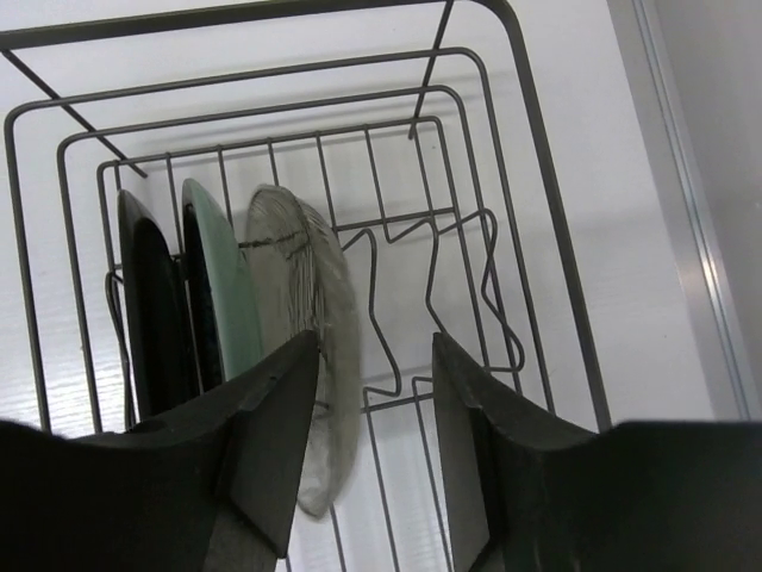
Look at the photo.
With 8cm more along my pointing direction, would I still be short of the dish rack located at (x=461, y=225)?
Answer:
Yes
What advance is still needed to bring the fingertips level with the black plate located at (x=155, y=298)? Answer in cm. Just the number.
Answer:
2.0
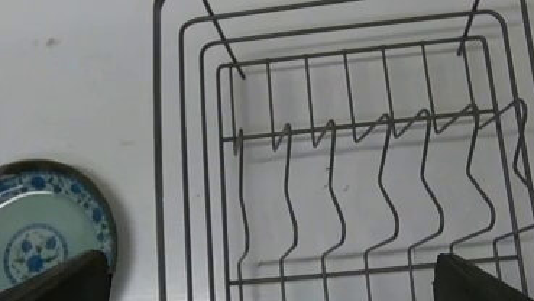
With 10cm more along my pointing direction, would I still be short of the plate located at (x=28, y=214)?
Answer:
Yes
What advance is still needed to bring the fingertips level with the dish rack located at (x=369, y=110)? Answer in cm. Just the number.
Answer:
26.0
